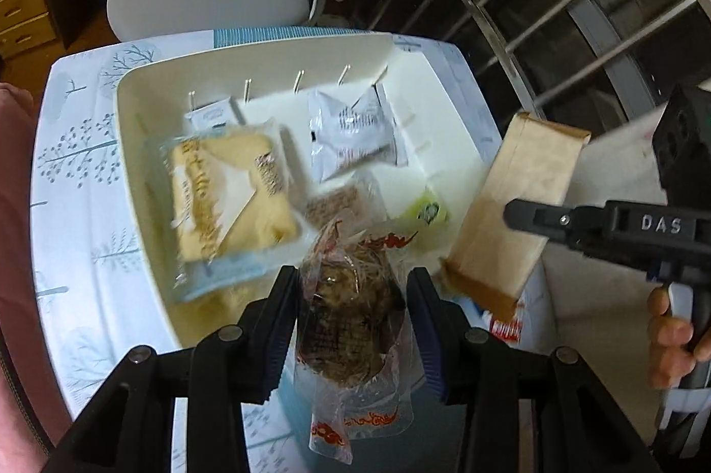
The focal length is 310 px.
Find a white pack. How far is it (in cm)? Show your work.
Location: (351, 138)
Edges: (310, 138), (394, 124)
Size in pixels = sqrt((394 - 310)^2 + (138 - 124)^2) = 85 px
Real size: about 8.7 cm
Distance = focal length * real size / size in pixels = 310 * 8.7 / 85 = 31.7 cm
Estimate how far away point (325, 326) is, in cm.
9.7
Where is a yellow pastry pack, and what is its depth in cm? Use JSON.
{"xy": [224, 199], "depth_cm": 22.9}
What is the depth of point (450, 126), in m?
0.327
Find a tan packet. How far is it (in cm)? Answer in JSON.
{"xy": [506, 245], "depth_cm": 17.8}
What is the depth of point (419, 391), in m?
0.296
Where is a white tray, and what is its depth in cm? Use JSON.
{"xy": [128, 138], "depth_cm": 19.5}
